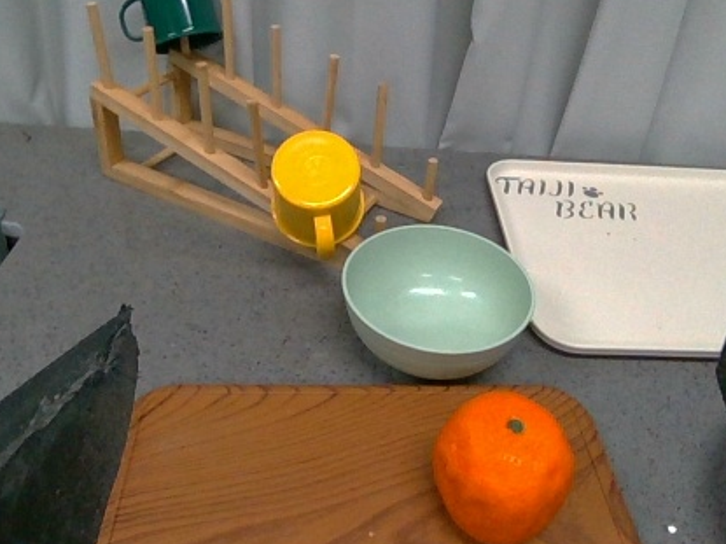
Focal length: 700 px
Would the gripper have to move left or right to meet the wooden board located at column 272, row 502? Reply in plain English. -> Relative to the gripper, the wooden board located at column 272, row 502 is on the left.
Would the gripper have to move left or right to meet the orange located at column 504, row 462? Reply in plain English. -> Relative to the gripper, the orange located at column 504, row 462 is on the right.
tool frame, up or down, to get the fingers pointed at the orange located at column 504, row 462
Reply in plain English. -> In gripper coordinates, pointing straight at the orange located at column 504, row 462 requires the gripper to move down.
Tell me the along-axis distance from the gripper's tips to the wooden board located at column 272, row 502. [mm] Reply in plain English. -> The wooden board located at column 272, row 502 lies ahead of the gripper tips, along the gripper axis, by 183 mm.
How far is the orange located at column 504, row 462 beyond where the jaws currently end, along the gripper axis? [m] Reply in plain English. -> In the gripper's forward direction, the gap from the tips to the orange located at column 504, row 462 measures 0.163 m.
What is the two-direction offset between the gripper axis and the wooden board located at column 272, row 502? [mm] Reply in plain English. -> To center the wooden board located at column 272, row 502 on the tool axis, the gripper moves 59 mm to the left and 273 mm down.
